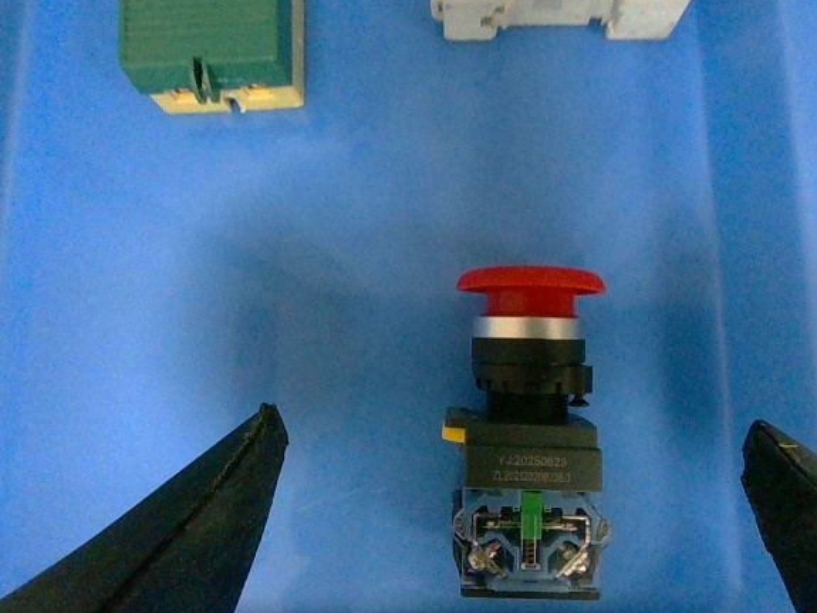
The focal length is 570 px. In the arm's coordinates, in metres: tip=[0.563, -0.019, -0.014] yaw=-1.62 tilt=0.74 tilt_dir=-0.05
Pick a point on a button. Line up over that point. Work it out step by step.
Button: pixel (527, 445)
Spot straight below the gripper: (490, 417)
Gap right in the image ≈ 0.009 m
Gap up in the image ≈ -0.007 m
Image right, in the arm's axes = (cos(yaw), sin(yaw)) = (cos(-1.62), sin(-1.62)) = (-0.049, -0.999)
Image up, in the arm's axes = (-sin(yaw), cos(yaw)) = (0.999, -0.049)
Move = gap right × image right + gap up × image up = 0.009 × (-0.049, -0.999) + (-0.007) × (0.999, -0.049) = (-0.007, -0.009) m
New position = tip + move = (0.563, -0.019) + (-0.007, -0.009) = (0.556, -0.028) m
Length of the move = √((-0.007)² + (-0.009)²) = 0.011 m
Lined up before moving (within 0.02 m)? 0.011 < 0.02, so yes
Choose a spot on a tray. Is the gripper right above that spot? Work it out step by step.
Tray: pixel (354, 300)
Spot straight below the gripper: (490, 417)
Gap right in the image ≈ -0.038 m
Gap up in the image ≈ 0.034 m
Image right, in the arm's axes = (cos(yaw), sin(yaw)) = (cos(-1.62), sin(-1.62)) = (-0.049, -0.999)
Image up, in the arm's axes = (-sin(yaw), cos(yaw)) = (0.999, -0.049)
Move = gap right × image right + gap up × image up = -0.038 × (-0.049, -0.999) + 0.034 × (0.999, -0.049) = (0.036, 0.036) m
New position = tip + move = (0.563, -0.019) + (0.036, 0.036) = (0.599, 0.017) m
Length of the move = √(0.036² + 0.036²) = 0.051 m
Lined up (within 0.02 m)? 0.051 ≥ 0.02, so no
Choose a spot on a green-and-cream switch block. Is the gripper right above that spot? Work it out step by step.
Green-and-cream switch block: pixel (212, 26)
Spot straight below the gripper: (490, 417)
Gap right in the image ≈ -0.075 m
Gap up in the image ≈ 0.101 m
Image right, in the arm's axes = (cos(yaw), sin(yaw)) = (cos(-1.62), sin(-1.62)) = (-0.049, -0.999)
Image up, in the arm's axes = (-sin(yaw), cos(yaw)) = (0.999, -0.049)
Move = gap right × image right + gap up × image up = -0.075 × (-0.049, -0.999) + 0.101 × (0.999, -0.049) = (0.105, 0.070) m
New position = tip + move = (0.563, -0.019) + (0.105, 0.070) = (0.668, 0.051) m
Length of the move = √(0.105² + 0.070²) = 0.126 m
Lined up (within 0.02 m)? 0.126 ≥ 0.02, so no
